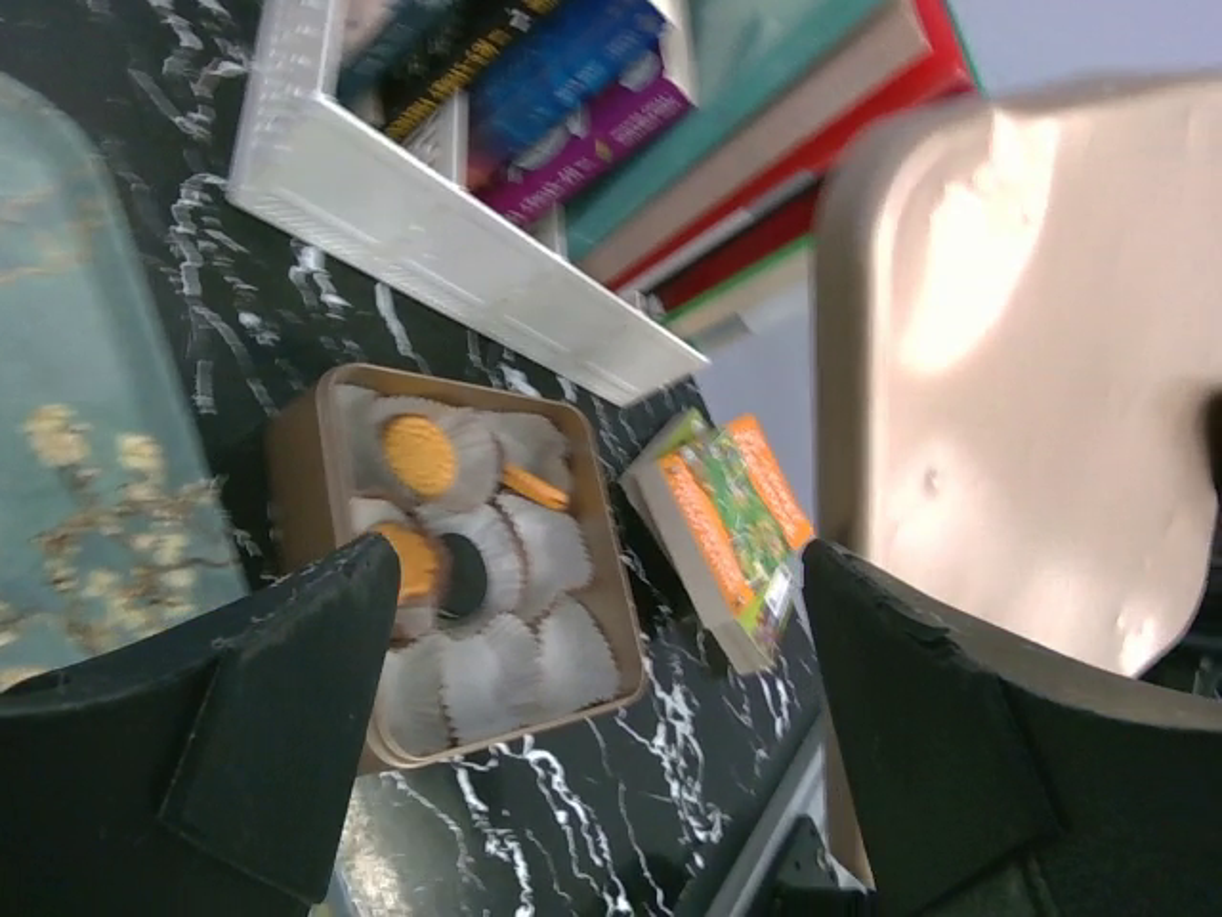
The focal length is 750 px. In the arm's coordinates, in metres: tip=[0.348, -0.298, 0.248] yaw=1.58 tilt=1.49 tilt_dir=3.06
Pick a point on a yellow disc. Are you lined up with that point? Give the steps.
Yellow disc: pixel (417, 447)
Where the gripper would land, going straight down: (142, 737)
Gap right in the picture ≈ 0.084 m
Gap up in the picture ≈ 0.170 m
Picture right, in the arm's axes = (cos(yaw), sin(yaw)) = (cos(1.58), sin(1.58)) = (-0.009, 1.000)
Picture up, in the arm's axes = (-sin(yaw), cos(yaw)) = (-1.000, -0.009)
Move = gap right * picture right + gap up * picture up = 0.084 * (-0.009, 1.000) + 0.170 * (-1.000, -0.009) = (-0.171, 0.082) m
New position = tip + move = (0.348, -0.298) + (-0.171, 0.082) = (0.177, -0.216) m
Distance to move = sqrt((-0.171)^2 + 0.082^2) = 0.190 m
Lined up (within 0.02 m)? 0.190 >= 0.02, so no
